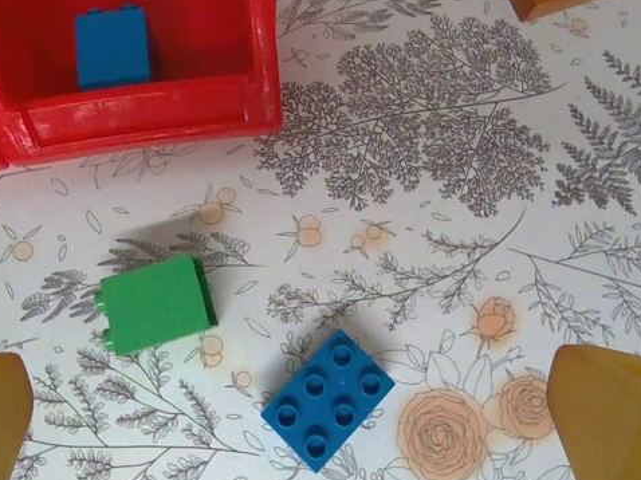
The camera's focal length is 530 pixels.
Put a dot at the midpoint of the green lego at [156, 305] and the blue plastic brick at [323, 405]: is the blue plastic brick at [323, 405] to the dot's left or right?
right
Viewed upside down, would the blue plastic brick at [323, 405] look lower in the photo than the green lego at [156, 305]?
no
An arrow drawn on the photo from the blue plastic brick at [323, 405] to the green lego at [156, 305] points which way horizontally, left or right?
left
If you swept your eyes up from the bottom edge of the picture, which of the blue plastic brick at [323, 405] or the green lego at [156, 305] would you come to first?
the blue plastic brick
